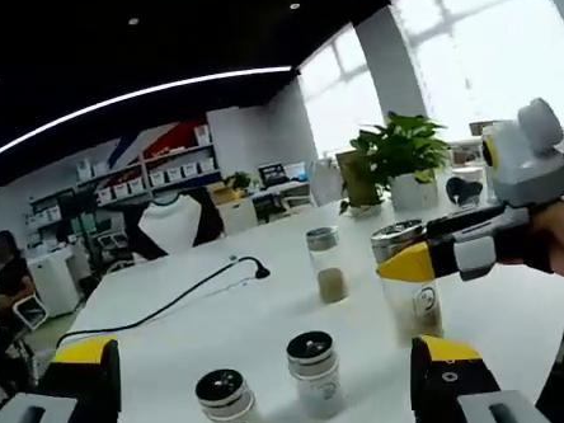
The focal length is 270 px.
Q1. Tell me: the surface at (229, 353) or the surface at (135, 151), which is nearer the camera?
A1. surface at (229, 353)

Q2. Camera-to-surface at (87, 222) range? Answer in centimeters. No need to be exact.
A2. 309

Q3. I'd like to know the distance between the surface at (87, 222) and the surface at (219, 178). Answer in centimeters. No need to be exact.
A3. 265

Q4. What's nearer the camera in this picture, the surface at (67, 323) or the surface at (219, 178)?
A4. surface at (67, 323)

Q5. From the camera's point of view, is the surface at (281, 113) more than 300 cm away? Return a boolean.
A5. True

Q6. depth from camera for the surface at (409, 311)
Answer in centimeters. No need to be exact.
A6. 21

